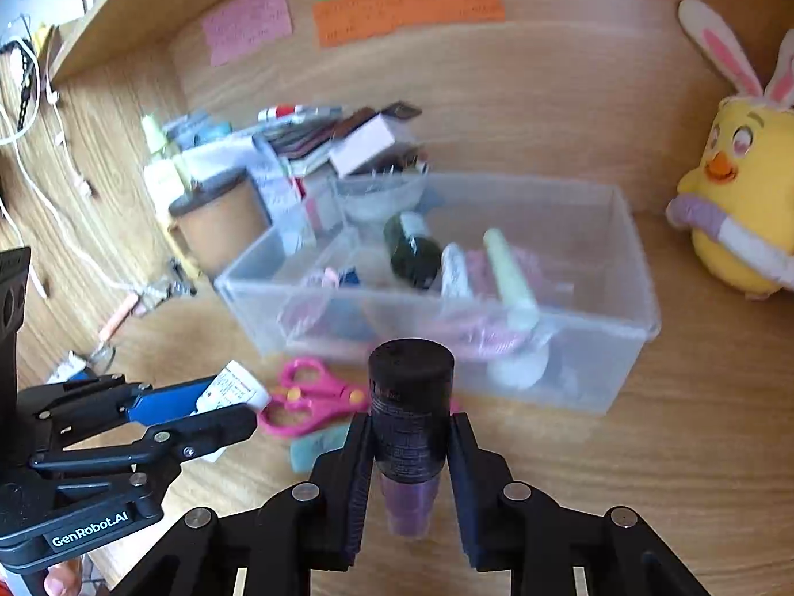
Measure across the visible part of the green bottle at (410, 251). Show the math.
True size ≈ 3.9 cm
Edges: (390, 256), (440, 245)
Size in pixels = √((440 − 390)² + (256 − 245)²) = 51 px
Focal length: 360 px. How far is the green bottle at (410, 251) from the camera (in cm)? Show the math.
Distance = focal length × true size ÷ size in pixels = 360 × 3.9 ÷ 51 = 27.5 cm
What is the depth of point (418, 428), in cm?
10.5
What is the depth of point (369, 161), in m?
0.328
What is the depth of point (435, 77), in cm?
30.2
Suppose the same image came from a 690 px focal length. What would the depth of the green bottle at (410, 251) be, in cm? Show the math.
Distance = focal length × true size ÷ size in pixels = 690 × 3.9 ÷ 51 = 52.8 cm
